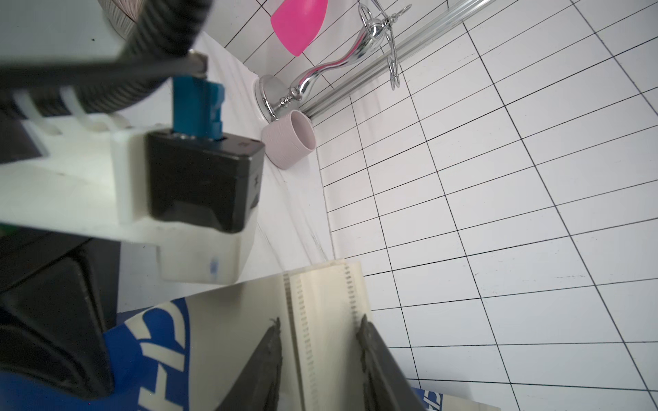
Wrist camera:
Measured at the fingertips, my distance to the pink mug seen at x=286, y=136 is 425 millimetres.
